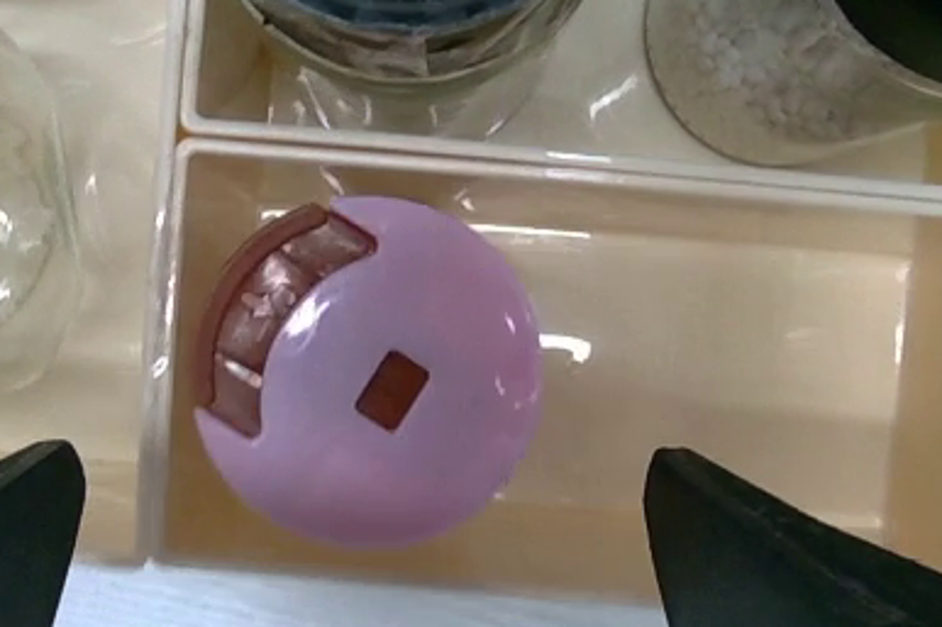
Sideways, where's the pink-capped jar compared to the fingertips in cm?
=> 0.2cm right
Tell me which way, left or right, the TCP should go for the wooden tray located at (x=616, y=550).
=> right
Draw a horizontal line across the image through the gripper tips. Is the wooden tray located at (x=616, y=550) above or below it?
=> below
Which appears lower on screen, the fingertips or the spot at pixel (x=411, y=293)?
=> the fingertips
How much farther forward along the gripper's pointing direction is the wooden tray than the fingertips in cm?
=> ~1.7cm
